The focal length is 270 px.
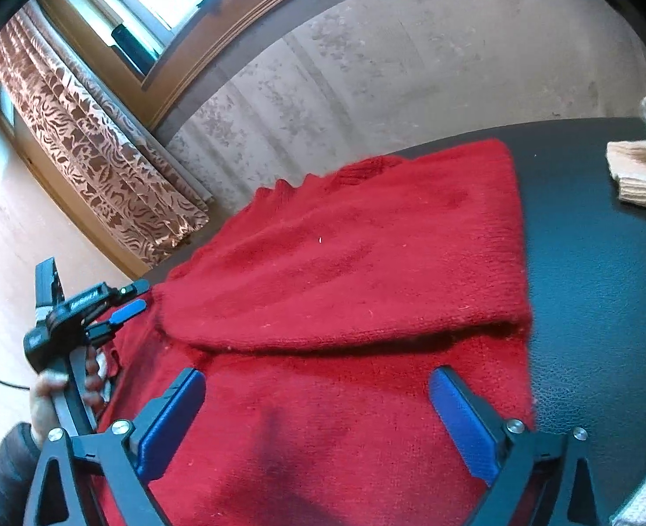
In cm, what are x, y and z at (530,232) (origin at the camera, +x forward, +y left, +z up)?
(13.1, -12.9, 2.2)

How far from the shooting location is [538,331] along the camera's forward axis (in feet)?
0.308

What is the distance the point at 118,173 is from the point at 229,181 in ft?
1.062

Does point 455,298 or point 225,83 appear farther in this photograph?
point 225,83

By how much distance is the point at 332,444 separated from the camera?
4.07 inches

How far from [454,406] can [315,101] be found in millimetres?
555

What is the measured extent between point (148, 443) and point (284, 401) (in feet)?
0.287

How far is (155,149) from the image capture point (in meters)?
0.559

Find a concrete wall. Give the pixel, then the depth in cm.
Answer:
(405,68), 37.9 cm

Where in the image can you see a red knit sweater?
(361, 262)

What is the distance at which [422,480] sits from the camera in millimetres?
74

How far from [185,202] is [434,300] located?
63.2 cm

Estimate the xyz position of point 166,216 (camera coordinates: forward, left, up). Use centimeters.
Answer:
(64.3, 42.4, 13.6)

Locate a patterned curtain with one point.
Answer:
[97, 156]

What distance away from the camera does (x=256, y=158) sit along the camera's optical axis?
62.9cm

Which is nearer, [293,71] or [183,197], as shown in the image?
[293,71]

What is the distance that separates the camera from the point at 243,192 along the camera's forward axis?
0.726 meters

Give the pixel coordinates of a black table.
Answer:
[589, 262]

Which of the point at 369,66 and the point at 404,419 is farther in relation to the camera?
the point at 369,66

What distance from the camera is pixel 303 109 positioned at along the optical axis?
49.9 centimetres

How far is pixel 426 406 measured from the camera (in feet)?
0.322
